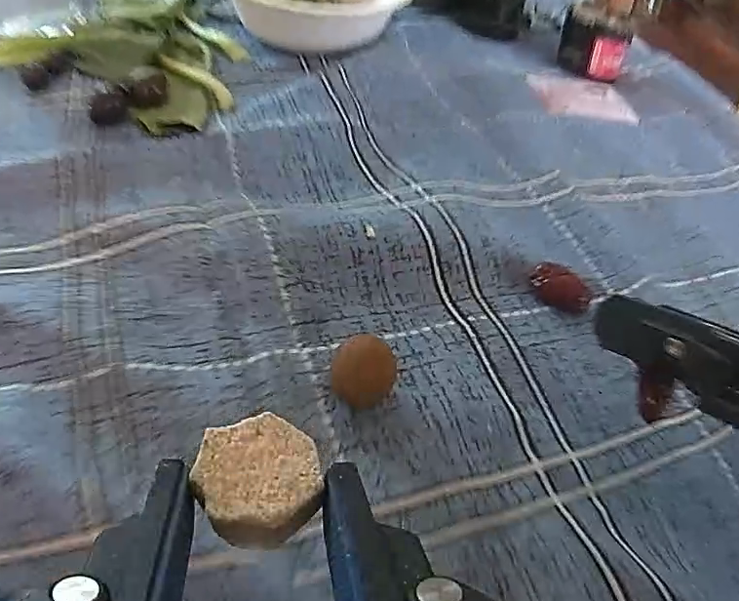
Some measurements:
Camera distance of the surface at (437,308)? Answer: 25.3 centimetres
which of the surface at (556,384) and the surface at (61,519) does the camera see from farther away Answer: the surface at (556,384)
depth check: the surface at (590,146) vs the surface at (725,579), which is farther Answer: the surface at (590,146)
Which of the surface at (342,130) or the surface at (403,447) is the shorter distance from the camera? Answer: the surface at (403,447)
